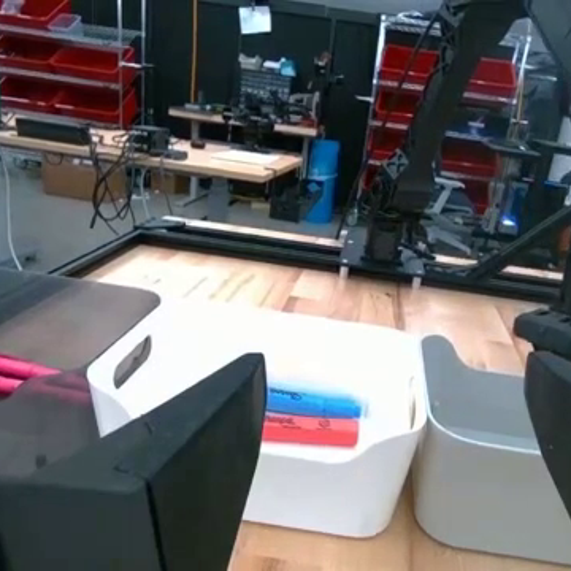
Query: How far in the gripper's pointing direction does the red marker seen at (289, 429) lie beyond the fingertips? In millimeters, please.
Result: About 226 mm, forward only.
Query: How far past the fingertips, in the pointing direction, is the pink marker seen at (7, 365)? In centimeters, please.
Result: 25.3 cm in the pointing direction.
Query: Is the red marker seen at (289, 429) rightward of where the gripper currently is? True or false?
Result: false
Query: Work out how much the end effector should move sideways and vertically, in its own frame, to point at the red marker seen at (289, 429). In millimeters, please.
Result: Move the gripper 60 mm left and 171 mm down.
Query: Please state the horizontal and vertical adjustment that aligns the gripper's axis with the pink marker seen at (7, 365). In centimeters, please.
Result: Shift 28.1 cm left and 13.4 cm down.
